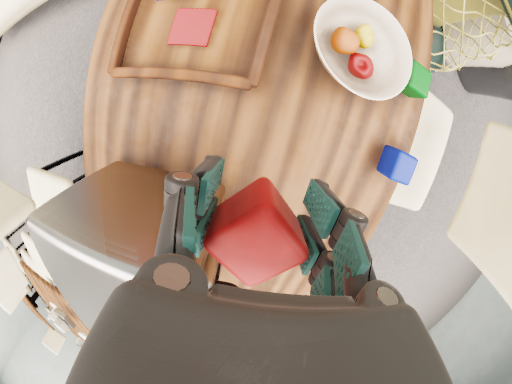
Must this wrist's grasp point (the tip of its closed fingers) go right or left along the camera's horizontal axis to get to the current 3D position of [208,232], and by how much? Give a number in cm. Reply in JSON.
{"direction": "left", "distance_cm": 3.1}

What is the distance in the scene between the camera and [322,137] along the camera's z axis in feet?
0.87

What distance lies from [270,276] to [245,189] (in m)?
0.06

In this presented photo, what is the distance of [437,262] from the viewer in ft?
4.90

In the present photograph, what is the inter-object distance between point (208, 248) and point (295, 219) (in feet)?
0.20

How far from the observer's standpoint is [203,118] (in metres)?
0.25

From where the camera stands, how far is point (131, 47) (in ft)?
0.62

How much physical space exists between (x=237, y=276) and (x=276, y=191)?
0.06m

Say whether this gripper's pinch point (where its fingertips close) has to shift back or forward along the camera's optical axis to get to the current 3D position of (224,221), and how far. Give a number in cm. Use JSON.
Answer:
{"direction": "back", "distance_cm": 2.2}

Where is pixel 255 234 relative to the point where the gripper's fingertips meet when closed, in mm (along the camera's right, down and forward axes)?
(-4, 10, -31)

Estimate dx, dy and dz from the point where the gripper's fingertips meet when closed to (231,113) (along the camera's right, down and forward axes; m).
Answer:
(-0.037, -0.119, 0.122)

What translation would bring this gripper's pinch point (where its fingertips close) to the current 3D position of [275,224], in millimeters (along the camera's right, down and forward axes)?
(6, 4, -33)

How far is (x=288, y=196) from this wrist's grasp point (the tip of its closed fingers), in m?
0.18

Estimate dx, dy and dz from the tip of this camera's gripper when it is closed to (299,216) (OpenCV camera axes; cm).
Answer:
(2.9, 0.7, 1.6)

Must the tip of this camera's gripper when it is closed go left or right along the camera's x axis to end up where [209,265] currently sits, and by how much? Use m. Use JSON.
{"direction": "left", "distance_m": 0.044}

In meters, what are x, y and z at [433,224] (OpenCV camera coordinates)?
(1.617, 0.296, 1.251)

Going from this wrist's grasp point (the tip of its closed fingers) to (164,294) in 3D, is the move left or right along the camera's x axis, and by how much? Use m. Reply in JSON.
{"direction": "left", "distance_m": 0.020}

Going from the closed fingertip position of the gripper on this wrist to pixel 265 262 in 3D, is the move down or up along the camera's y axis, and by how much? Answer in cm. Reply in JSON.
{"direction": "down", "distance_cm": 2.8}

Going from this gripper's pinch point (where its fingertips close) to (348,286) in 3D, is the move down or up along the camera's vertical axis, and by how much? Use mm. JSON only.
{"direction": "down", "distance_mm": 21}

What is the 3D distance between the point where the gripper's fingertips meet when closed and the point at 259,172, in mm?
163
